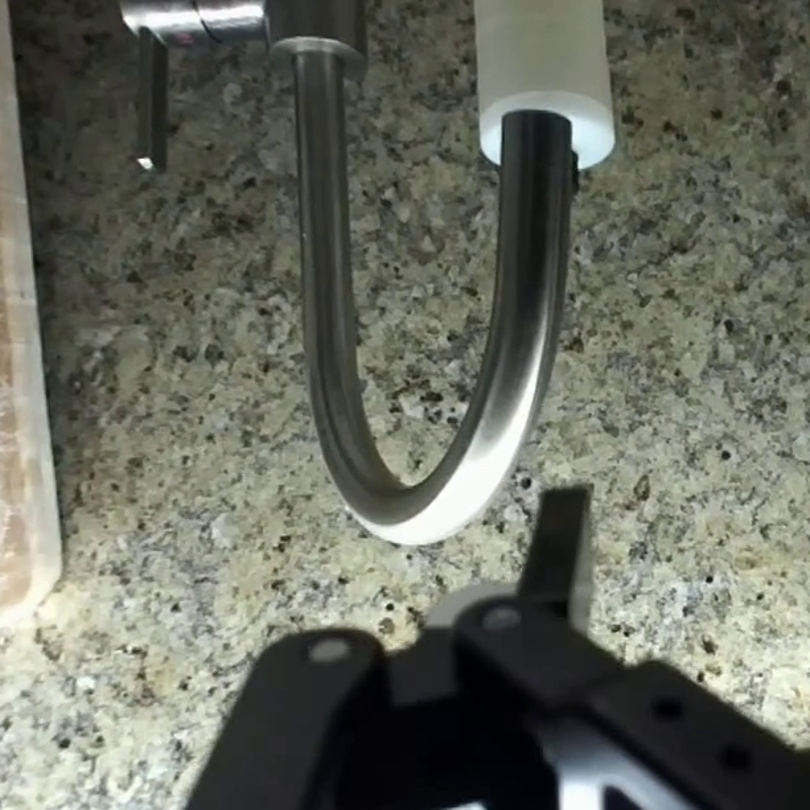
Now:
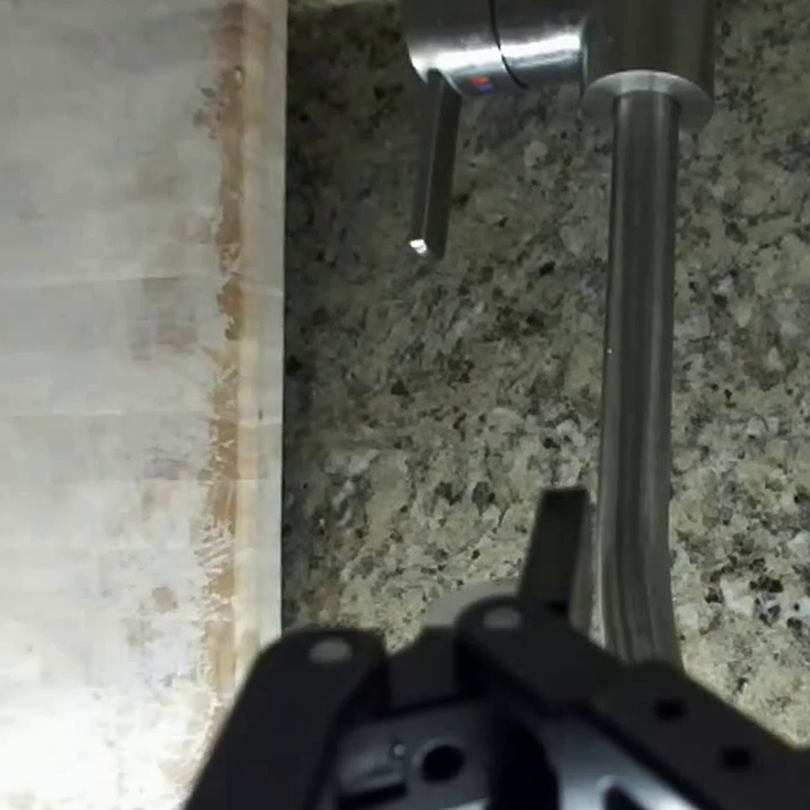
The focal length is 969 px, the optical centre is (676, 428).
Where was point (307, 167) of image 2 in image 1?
[26, 100]
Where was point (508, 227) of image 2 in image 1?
[215, 151]
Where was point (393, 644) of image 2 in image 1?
[150, 468]
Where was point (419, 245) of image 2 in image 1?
[146, 162]
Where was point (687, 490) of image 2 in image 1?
[371, 338]
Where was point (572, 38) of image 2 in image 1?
[256, 8]
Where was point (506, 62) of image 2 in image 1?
[204, 23]
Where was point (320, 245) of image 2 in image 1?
[47, 165]
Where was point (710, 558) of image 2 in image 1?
[390, 383]
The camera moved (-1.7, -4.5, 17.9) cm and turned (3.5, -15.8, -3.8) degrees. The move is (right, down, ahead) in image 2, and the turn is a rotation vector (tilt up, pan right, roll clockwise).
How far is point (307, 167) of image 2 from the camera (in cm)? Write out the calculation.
Same point in image 1: (26, 100)
Lens distortion: small
With the camera's turn undone = (26, 100) rotated by (-3.5, 15.8, 3.8) degrees = (385, 173)
Disparity in x = 385 - 307 = 78 px
Pixels from centre = 385 - 676 = -291 px
Depth = (focal length × move right - pixels from centre × move ahead) / disparity = (969 × (-1.7) - (-291) × 17.9) / 78 = (-1647.3 - (-5208.9)) / 78 = 3561.6 / 78 = 45.7 cm
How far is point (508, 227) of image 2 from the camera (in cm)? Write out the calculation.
Same point in image 1: (215, 151)
Lens distortion: small
With the camera's turn undone = (215, 151) rotated by (-3.5, 15.8, 3.8) degrees = (531, 215)
Disparity in x = 531 - 508 = 23 px
Pixels from centre = 531 - 676 = -145 px
Depth = (focal length × move right - pixels from centre × move ahead) / disparity = (969 × (-1.7) - (-145) × 17.9) / 23 = (-1647.3 - (-2595.5)) / 23 = 948.2 / 23 = 41.2 cm
